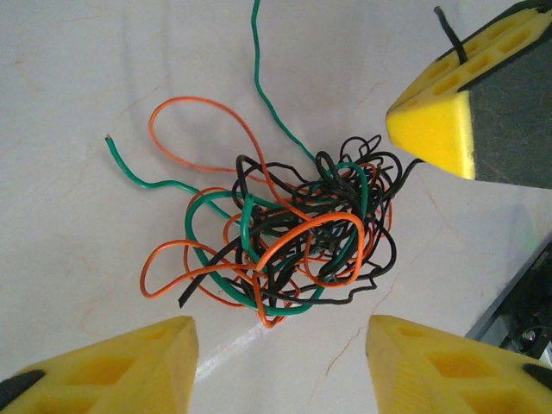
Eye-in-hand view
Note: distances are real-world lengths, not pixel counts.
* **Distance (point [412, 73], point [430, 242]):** 15.2 centimeters.
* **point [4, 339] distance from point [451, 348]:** 15.9 centimeters.
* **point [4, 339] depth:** 13.3 centimeters.
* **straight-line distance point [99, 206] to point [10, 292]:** 4.8 centimeters.
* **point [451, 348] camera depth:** 7.1 centimeters.
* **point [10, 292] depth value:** 13.6 centimeters.
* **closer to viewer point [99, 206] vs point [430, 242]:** Point [99, 206].
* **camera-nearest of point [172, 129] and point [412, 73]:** Point [172, 129].
